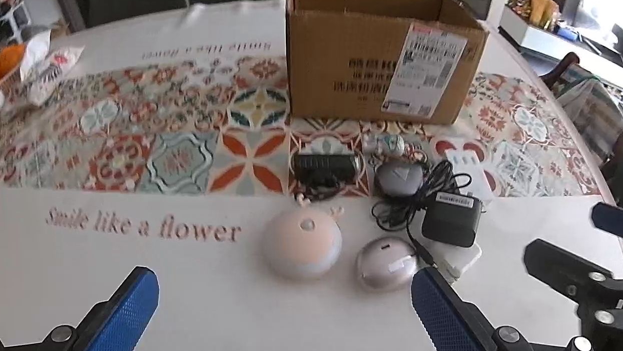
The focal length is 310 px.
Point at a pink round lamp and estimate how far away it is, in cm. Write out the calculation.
Pixel: (302, 248)
Edges: (264, 231), (341, 251)
Apparent size = sqrt((341 - 264)^2 + (251 - 231)^2) = 80 px
True size: about 7.3 cm
Depth = focal length * true size / apparent size = 310 * 7.3 / 80 = 28.3 cm
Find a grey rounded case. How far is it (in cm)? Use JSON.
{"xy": [397, 178], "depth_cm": 30.8}
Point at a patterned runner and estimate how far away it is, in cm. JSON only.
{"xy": [168, 147], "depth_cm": 38.8}
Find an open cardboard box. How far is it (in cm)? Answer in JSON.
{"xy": [381, 62], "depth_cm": 32.0}
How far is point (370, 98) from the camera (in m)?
0.364
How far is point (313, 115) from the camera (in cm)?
39.7
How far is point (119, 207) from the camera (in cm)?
33.4
